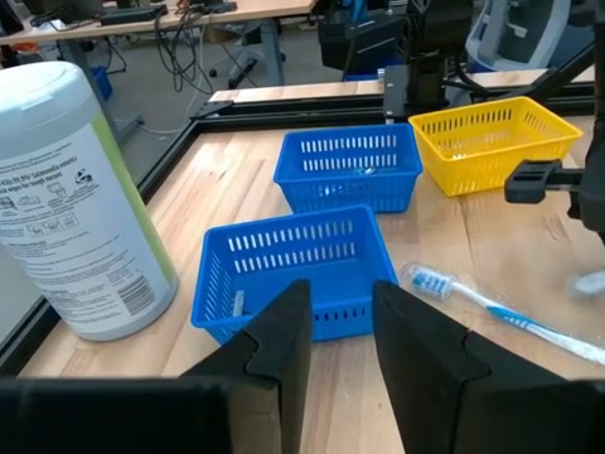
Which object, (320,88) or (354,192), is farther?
(320,88)

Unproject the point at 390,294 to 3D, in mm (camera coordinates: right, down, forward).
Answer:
(20, 16, 94)

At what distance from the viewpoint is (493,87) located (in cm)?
63.6

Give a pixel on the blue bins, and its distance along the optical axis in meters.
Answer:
(296, 257), 0.393 meters

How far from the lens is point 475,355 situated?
6.4 centimetres

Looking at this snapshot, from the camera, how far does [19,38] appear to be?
2.035 m

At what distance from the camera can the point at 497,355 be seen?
0.064 metres

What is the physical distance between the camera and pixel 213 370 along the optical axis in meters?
0.062

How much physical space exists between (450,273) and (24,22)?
8.712ft

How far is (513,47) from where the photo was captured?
1625 mm

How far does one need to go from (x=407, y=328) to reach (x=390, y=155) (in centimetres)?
44.9

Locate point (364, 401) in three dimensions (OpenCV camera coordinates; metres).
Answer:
(0.045, 0.125, 0.289)

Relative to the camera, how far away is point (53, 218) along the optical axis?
0.926ft

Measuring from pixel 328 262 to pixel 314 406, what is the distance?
0.469ft

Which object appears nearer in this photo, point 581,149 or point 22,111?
point 22,111

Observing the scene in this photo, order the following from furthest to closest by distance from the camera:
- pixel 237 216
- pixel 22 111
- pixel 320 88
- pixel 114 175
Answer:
pixel 320 88
pixel 237 216
pixel 114 175
pixel 22 111

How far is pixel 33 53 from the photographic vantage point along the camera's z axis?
2450 mm

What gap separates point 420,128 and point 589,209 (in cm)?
26.4
